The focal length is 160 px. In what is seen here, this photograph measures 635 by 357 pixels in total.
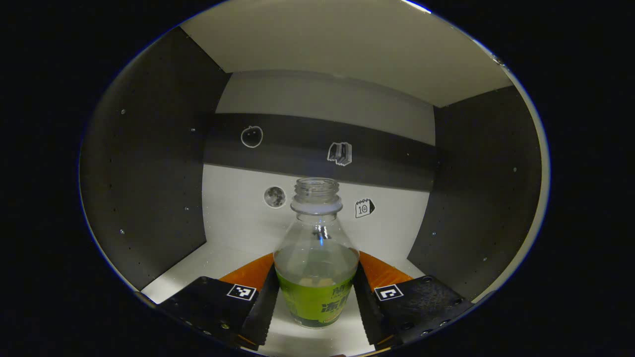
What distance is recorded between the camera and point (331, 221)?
0.109 m

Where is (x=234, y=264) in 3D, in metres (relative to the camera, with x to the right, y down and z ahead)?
(-0.180, 0.195, 0.258)

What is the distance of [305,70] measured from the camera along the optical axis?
9.41 inches

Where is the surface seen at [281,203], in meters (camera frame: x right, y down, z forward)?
(-0.073, 0.045, 0.288)

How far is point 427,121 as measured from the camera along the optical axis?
0.934ft

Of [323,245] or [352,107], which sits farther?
[352,107]

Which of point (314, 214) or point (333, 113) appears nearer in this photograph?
point (314, 214)

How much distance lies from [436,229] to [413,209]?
7.9 cm

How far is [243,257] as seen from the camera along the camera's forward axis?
0.290 meters

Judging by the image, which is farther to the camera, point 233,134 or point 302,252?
point 233,134

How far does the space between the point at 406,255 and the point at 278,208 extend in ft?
1.153

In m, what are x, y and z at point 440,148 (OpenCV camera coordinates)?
(0.270, -0.086, 0.283)

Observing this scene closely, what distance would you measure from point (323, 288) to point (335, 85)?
13.31 inches

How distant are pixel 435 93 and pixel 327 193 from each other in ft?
1.115

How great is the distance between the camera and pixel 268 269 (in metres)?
0.105

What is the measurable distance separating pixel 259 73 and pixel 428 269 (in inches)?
23.23

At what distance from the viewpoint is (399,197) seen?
308 millimetres

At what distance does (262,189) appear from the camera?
0.279 metres

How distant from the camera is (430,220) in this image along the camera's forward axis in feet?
0.961

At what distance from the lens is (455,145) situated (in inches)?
9.18

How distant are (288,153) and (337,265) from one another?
22.3 cm
